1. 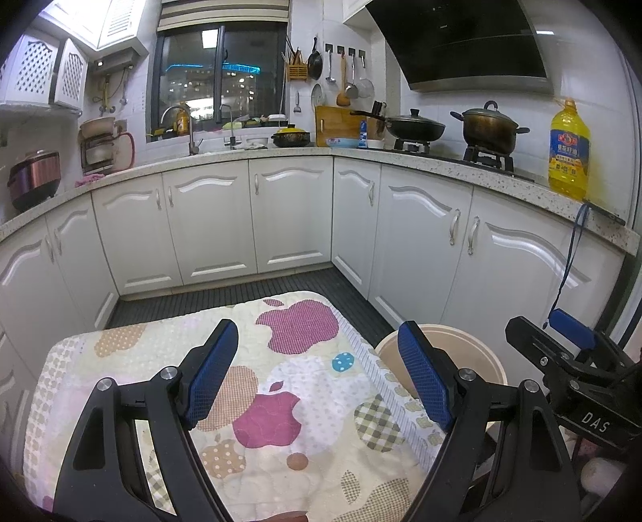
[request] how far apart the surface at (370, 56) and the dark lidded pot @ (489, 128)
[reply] 126.8cm
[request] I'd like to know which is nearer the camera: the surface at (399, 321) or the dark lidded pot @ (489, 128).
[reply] the dark lidded pot @ (489, 128)
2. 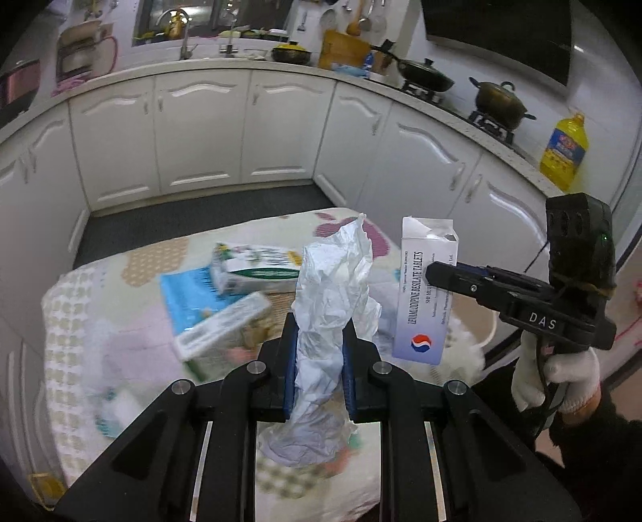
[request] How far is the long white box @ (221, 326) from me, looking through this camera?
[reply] 21.1cm
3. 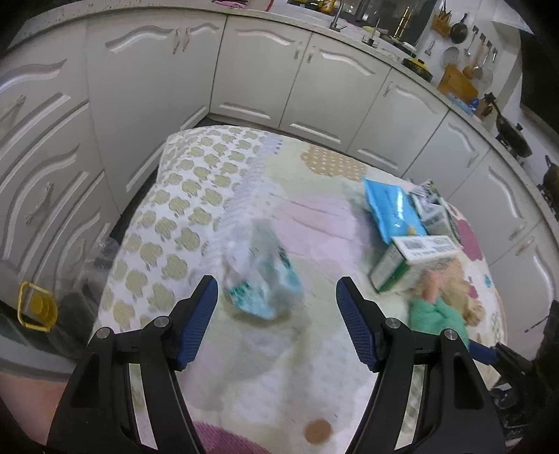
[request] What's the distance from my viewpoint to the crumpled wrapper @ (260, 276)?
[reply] 14.3cm
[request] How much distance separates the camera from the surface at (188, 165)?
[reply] 21.2cm
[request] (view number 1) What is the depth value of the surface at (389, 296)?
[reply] 102.0cm
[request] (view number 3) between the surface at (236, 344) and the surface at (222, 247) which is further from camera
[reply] the surface at (222, 247)
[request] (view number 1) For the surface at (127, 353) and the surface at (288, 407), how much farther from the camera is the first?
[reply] 4.0cm
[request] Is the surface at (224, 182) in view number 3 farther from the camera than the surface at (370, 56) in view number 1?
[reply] no
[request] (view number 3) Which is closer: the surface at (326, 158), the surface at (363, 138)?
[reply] the surface at (326, 158)
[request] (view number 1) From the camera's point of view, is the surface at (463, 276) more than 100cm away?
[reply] no
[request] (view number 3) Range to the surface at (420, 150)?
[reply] 113.5cm
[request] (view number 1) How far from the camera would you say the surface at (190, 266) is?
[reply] 127.2cm
